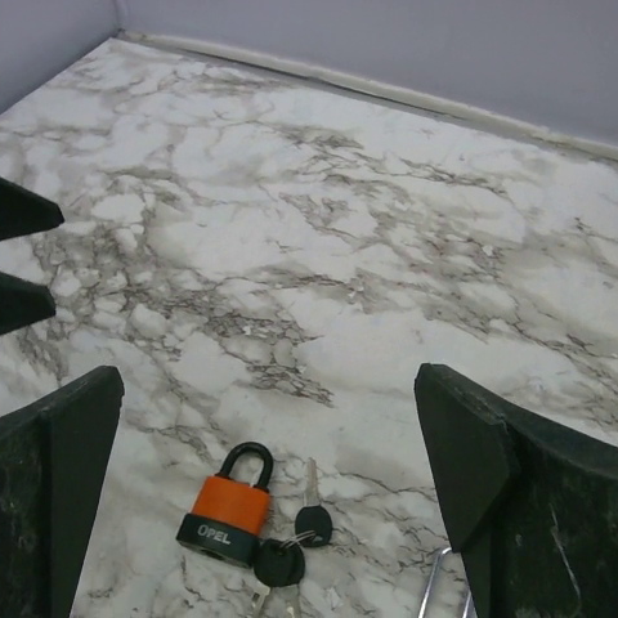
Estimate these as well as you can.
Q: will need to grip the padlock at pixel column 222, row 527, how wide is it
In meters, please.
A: 0.041 meters
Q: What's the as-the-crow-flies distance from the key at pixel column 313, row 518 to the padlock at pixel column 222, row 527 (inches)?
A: 2.2 inches
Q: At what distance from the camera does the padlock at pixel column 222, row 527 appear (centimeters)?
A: 28.7 centimeters
